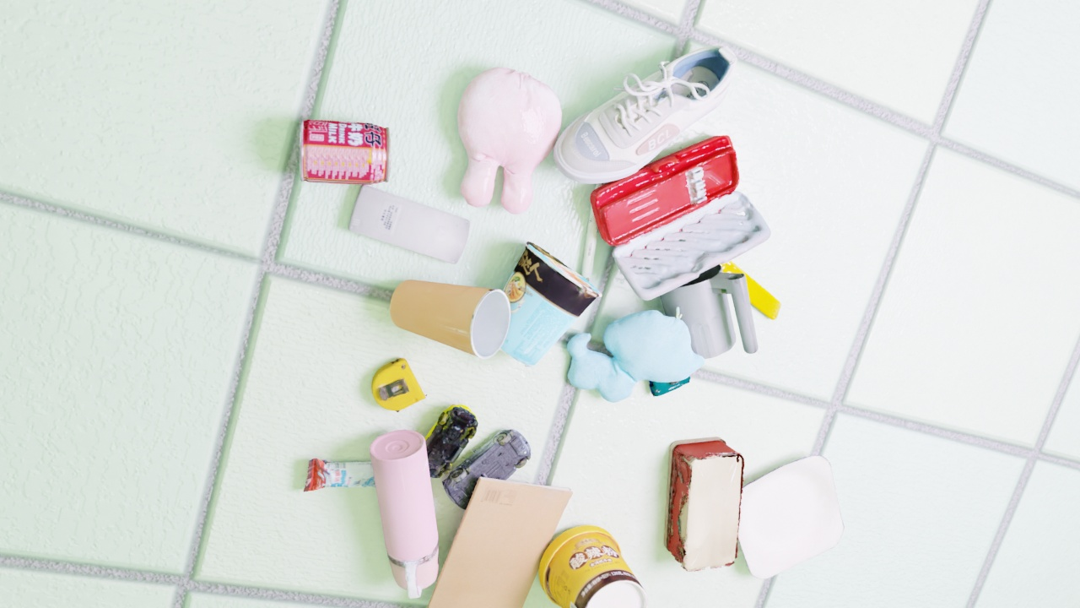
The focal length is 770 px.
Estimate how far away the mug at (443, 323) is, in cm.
87.4
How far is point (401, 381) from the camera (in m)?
0.914
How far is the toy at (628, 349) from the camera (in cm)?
96.7
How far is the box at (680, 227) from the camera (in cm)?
95.0
